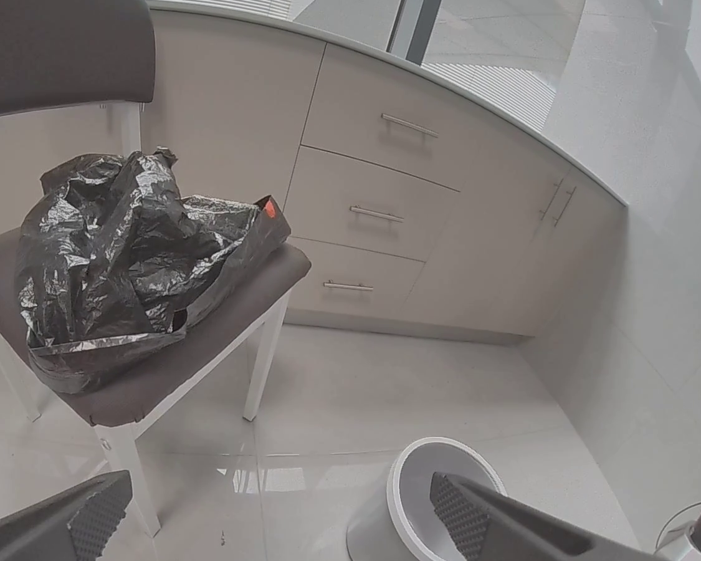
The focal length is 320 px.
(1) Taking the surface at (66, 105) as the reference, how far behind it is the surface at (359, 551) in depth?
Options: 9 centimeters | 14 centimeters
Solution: 14 centimeters
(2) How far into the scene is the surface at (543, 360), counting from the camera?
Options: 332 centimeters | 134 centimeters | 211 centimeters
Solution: 134 centimeters
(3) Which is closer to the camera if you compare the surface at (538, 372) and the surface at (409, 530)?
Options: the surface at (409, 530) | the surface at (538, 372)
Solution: the surface at (409, 530)
